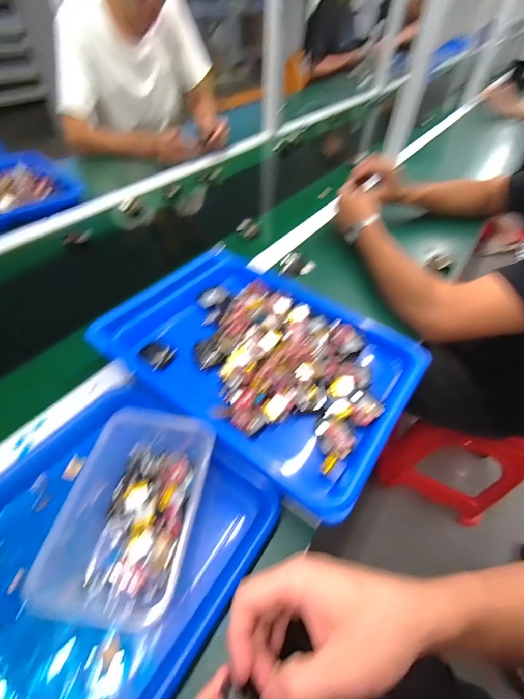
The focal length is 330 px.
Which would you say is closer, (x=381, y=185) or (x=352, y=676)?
(x=352, y=676)

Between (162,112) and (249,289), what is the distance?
0.923m

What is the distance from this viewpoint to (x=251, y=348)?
16.00 inches

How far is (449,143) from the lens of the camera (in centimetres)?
140.3

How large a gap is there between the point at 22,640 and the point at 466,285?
0.607 metres

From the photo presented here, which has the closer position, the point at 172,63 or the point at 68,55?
the point at 68,55

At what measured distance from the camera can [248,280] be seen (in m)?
0.502

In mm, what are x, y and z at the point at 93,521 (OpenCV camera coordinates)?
(-171, 175, 332)

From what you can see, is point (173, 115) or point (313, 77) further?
point (313, 77)

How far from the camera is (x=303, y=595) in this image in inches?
8.49

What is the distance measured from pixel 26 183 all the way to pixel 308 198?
0.735m

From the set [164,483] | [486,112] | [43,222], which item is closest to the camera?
[164,483]

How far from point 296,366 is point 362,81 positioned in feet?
6.022

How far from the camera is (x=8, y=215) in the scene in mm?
676

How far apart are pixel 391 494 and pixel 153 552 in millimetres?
828

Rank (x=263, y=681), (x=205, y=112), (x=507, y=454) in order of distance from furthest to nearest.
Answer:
(x=205, y=112), (x=507, y=454), (x=263, y=681)

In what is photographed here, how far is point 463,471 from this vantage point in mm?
1060

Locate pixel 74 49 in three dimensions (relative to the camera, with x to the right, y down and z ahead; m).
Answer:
(-0.482, -0.770, 0.836)

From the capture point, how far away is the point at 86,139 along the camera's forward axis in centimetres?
87.9

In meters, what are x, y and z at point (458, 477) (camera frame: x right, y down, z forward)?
(0.644, 0.420, 1.070)

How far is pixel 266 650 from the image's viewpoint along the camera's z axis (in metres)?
0.220

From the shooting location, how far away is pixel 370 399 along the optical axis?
14.88 inches

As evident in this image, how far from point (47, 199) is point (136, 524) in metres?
0.723
